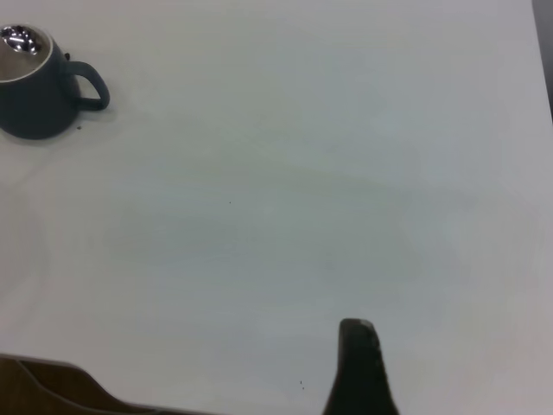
Prompt: I'd like to know the distance between point column 104, row 290 and the grey cup at column 34, row 104.
Response: approx. 19.5 cm

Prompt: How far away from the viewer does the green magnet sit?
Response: no green magnet in view

